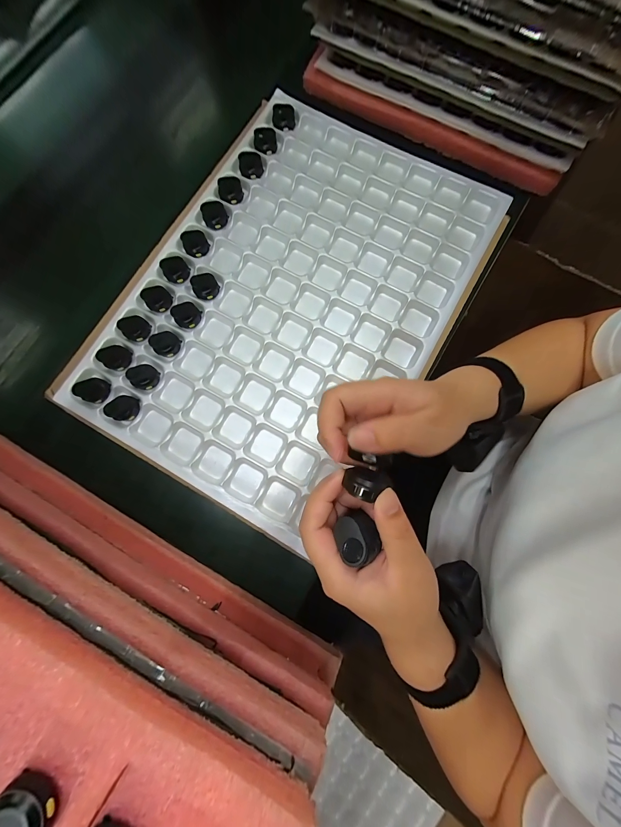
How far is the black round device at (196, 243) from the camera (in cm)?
36.5
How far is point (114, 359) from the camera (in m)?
0.331
